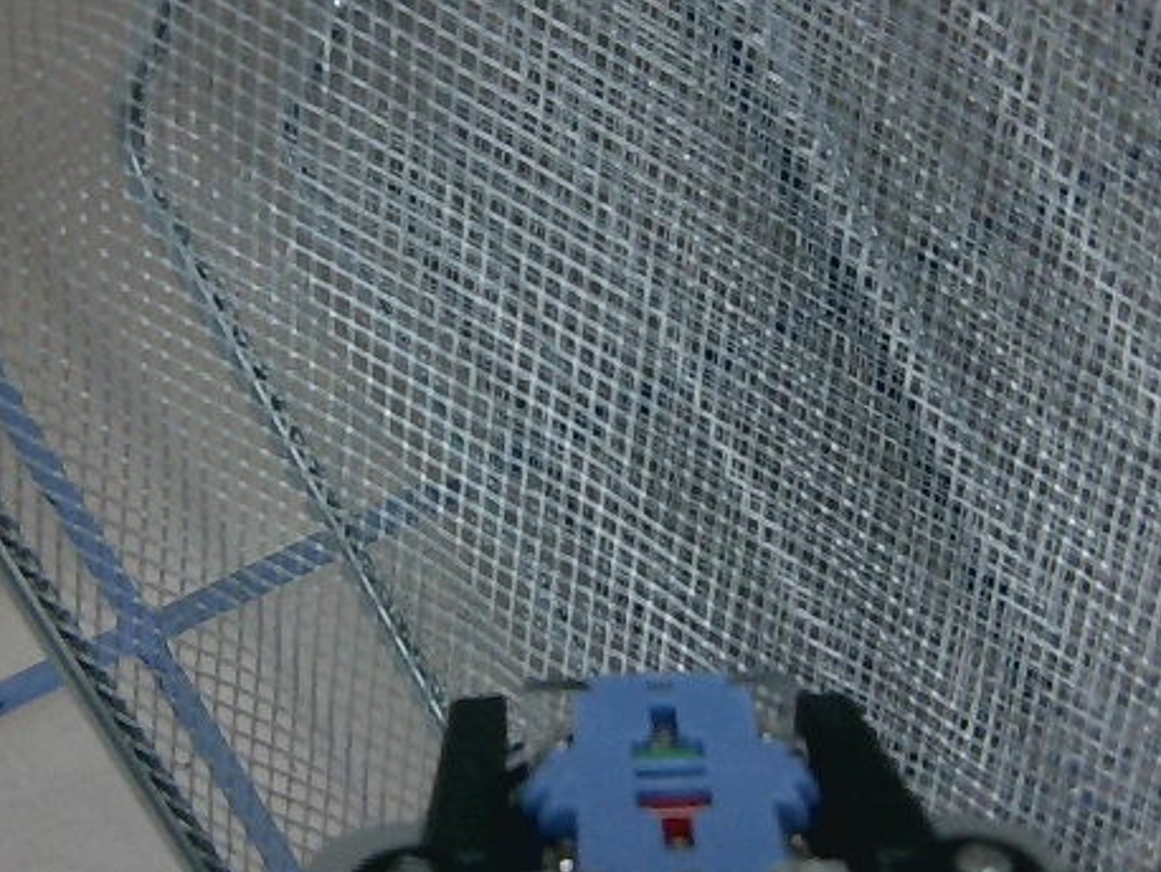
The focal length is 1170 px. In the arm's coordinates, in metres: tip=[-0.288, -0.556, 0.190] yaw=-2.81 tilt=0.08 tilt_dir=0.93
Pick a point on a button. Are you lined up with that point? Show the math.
Button: at (665, 797)
Where the gripper would land: (650, 482)
Gap right in the picture ≈ 0.001 m
Gap up in the picture ≈ 0.012 m (measured in the arm's xy plane; from this camera angle, the point appears below the landing spot)
Picture right, in the arm's axes = (cos(yaw), sin(yaw)) = (cos(-2.81), sin(-2.81)) = (-0.946, -0.326)
Picture up, in the arm's axes = (-sin(yaw), cos(yaw)) = (0.326, -0.946)
Move = gap right × picture right + gap up × picture up = 0.001 × (-0.946, -0.326) + 0.012 × (0.326, -0.946) = (0.003, -0.012) m
New position = tip + move = (-0.288, -0.556) + (0.003, -0.012) = (-0.285, -0.568) m
Distance to move = √(0.003² + (-0.012)²) = 0.012 m
Lined up (within 0.02 m)? 0.012 < 0.02, so yes
